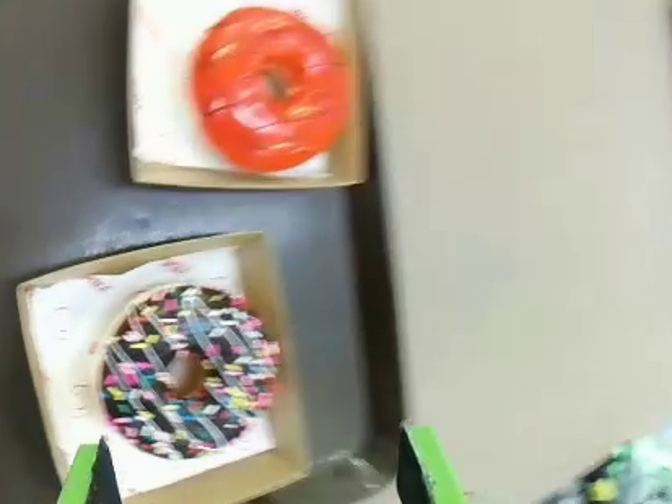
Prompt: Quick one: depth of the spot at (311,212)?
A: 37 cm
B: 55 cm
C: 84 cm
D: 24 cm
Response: A: 37 cm

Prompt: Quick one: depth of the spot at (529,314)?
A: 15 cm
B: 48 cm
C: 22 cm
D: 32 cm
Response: B: 48 cm

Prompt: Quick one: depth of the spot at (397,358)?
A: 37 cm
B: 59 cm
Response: A: 37 cm

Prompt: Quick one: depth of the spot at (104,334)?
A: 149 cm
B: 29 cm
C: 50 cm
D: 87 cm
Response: B: 29 cm

